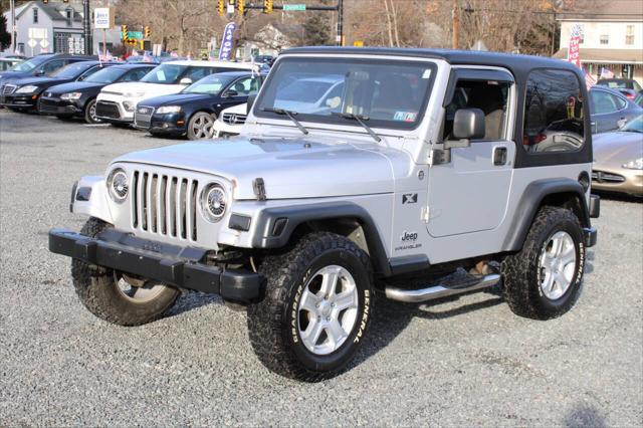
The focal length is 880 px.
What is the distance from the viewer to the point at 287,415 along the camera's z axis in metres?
4.59

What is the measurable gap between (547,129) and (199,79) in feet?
48.8

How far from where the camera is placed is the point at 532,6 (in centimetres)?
6250

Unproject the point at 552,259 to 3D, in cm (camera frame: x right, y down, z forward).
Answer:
(174, 35, 662)

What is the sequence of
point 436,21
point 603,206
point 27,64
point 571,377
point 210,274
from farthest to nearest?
point 436,21 > point 27,64 > point 603,206 > point 571,377 > point 210,274

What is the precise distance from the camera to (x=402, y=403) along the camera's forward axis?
4.85 meters

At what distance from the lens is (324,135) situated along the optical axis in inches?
234

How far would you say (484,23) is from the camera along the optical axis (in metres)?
57.9

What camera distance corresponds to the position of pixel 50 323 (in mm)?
5914

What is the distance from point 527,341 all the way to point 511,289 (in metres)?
0.43

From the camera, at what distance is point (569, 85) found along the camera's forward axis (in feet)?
22.6

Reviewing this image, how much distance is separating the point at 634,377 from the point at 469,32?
55.8 metres

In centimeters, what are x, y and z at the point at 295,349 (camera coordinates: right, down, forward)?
(-14, 74, 482)

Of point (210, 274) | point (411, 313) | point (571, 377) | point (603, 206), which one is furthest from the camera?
point (603, 206)

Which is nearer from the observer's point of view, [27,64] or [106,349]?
[106,349]

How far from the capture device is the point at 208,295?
6.73 metres

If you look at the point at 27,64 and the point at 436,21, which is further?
the point at 436,21

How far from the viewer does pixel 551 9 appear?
71.1 meters

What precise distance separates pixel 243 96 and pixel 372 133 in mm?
13801

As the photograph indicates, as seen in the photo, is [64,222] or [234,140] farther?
[64,222]

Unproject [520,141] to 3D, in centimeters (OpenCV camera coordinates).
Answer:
(144, -53, 632)

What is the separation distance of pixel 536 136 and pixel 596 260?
9.36 ft

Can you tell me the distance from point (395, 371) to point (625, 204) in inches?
336
